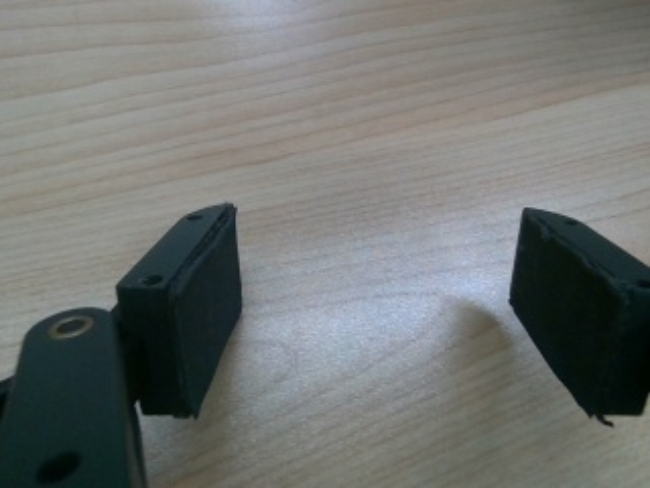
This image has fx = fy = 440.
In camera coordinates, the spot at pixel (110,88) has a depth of 0.139 metres.
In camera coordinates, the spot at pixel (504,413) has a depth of 0.097 metres.
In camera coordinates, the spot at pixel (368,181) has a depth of 0.127 metres.
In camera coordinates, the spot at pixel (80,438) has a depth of 0.049 metres.
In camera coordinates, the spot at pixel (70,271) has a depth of 0.108 metres.
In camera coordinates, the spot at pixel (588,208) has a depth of 0.128 metres.
